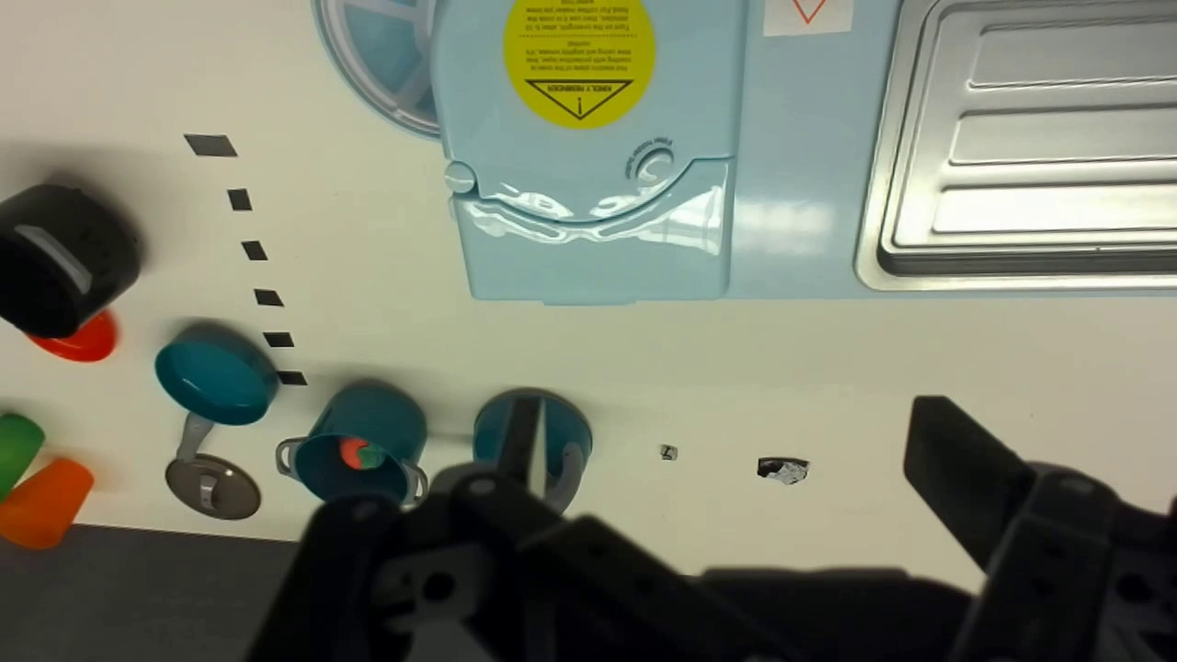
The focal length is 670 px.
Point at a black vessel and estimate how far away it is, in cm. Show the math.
Pixel: (87, 233)
Edges: (71, 188), (71, 335)
Span in the image = 335 − 188 = 147 px
Real span ≈ 12.9 cm
Depth = focal length × real span / span in the image = 670 × 12.9 / 147 = 58.8 cm
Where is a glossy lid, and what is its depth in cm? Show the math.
Pixel: (588, 266)
Edges: (446, 152), (736, 152)
Span in the image = 736 − 446 = 290 px
Real span ≈ 14.0 cm
Depth = focal length × real span / span in the image = 670 × 14.0 / 290 = 32.3 cm
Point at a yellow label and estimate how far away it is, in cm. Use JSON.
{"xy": [580, 59], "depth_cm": 29.8}
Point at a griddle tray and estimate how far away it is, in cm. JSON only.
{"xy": [1038, 137], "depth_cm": 30.5}
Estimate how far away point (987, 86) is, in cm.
29.2
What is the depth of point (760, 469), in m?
0.744
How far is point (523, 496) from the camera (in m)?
0.114
